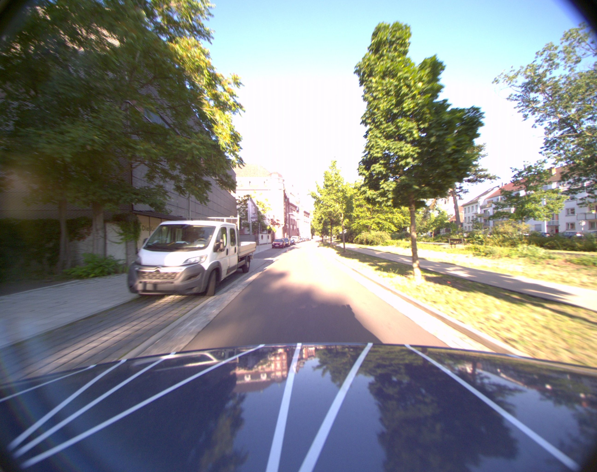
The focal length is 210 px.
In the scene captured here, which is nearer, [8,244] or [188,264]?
[188,264]

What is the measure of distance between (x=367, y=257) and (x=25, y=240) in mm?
17668

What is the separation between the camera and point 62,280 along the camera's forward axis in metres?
7.63

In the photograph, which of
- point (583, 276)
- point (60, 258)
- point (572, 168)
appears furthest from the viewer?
point (572, 168)

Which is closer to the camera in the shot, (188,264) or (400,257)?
(188,264)

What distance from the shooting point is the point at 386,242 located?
25.4 metres

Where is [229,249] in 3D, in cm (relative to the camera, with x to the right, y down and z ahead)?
(-240, 38, 713)

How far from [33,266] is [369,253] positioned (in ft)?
65.3

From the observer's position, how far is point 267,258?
17.3 metres

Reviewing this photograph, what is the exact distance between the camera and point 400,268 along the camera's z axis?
34.2 ft

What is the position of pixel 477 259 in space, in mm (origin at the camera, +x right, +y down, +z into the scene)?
(9327, 1106, 10980)

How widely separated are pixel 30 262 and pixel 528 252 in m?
22.6

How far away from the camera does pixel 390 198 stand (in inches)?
241

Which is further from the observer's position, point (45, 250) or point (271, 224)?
point (271, 224)

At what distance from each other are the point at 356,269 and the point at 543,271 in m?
6.88

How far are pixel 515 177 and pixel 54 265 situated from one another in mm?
57088

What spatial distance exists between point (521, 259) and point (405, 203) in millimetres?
7847

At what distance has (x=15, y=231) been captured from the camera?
27.0 feet

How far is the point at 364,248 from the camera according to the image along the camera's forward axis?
83.1 ft

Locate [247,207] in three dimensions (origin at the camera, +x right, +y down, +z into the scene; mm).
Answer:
(-12646, -7544, 50931)

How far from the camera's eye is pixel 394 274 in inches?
360

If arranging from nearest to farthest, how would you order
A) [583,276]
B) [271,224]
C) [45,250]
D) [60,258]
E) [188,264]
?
[188,264] → [583,276] → [60,258] → [45,250] → [271,224]

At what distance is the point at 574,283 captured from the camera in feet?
21.2
